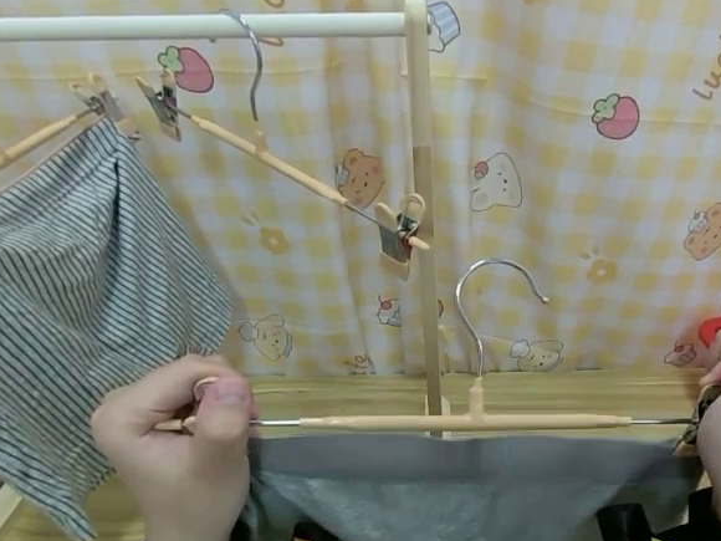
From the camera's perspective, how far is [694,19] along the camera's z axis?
474mm

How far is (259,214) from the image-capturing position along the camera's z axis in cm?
61.2

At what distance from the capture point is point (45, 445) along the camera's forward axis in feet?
1.39

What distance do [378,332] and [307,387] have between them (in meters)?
0.12

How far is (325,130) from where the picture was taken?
55.7 cm

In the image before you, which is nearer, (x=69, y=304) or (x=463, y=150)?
(x=69, y=304)

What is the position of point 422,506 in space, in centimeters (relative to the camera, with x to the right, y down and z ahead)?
(3.3, 14.4, 30.3)

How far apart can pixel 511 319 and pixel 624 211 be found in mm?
192

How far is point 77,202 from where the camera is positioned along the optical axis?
0.49 m

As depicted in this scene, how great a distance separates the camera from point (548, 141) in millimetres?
522

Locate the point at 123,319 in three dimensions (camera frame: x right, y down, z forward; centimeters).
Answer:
(-19.7, 4.8, 52.2)

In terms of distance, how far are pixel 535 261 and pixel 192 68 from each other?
375 millimetres

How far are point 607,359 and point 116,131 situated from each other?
56.9 cm

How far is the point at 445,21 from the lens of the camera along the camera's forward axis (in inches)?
20.45

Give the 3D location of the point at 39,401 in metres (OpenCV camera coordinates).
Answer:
(-0.226, 0.105, 0.441)

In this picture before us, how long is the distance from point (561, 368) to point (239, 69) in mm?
494

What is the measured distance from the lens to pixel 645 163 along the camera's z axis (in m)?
0.52

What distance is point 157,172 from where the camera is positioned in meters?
0.62

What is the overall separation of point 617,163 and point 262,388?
1.575ft
